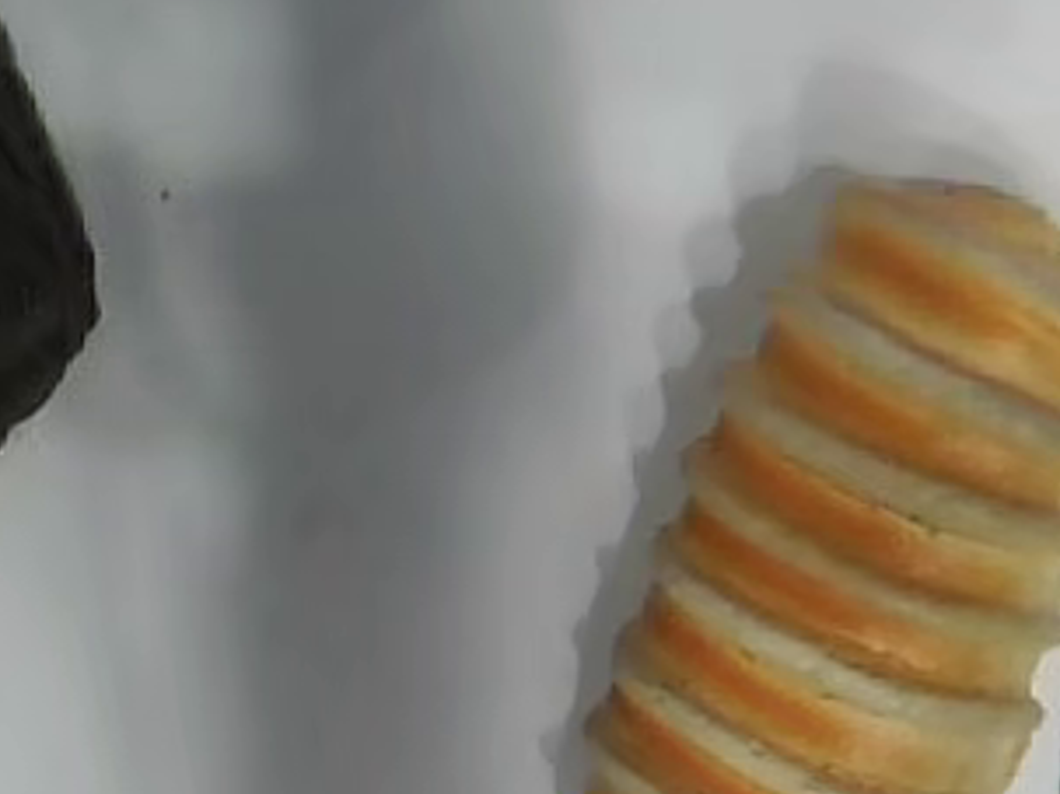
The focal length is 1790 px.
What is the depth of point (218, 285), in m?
0.35
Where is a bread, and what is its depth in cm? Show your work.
Location: (862, 620)
Edges: (651, 551), (1037, 707)
Apparent size = √((1037 - 651)² + (707 - 551)²) = 416 px
True size ≈ 6.1 cm
Distance = focal length · true size / apparent size = 1790 · 6.1 / 416 = 26.2 cm
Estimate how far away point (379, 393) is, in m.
0.34
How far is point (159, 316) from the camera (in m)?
0.36
